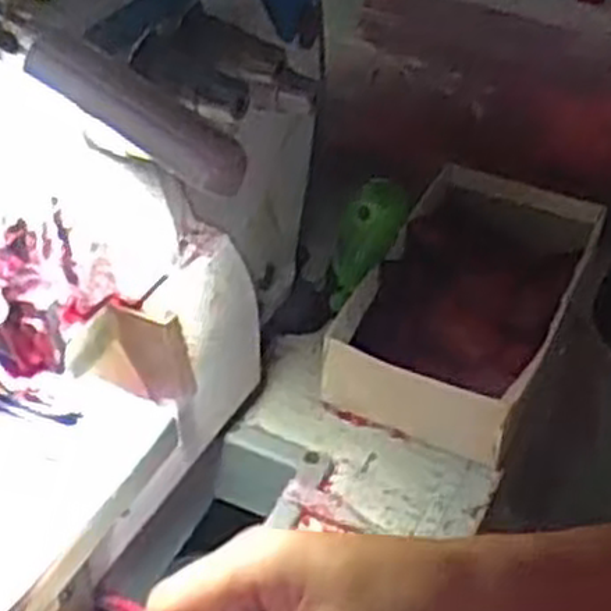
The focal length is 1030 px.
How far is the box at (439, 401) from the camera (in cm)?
57.9
